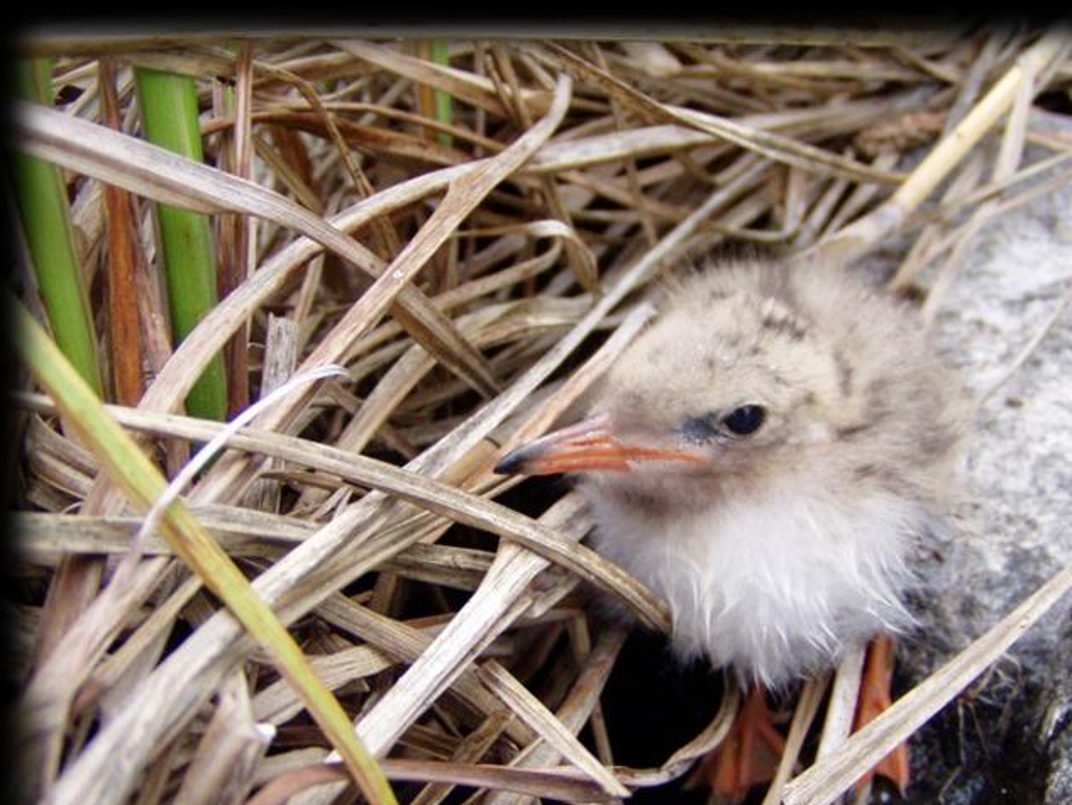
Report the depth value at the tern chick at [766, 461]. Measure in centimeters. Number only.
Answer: 23.5
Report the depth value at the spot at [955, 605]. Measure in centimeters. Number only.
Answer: 24.7
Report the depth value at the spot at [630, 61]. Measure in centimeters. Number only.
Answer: 27.7
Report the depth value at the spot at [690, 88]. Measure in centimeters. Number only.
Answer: 28.3
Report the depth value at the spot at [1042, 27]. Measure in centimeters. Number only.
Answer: 29.8
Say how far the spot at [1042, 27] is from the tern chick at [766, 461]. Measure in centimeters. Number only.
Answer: 11.5
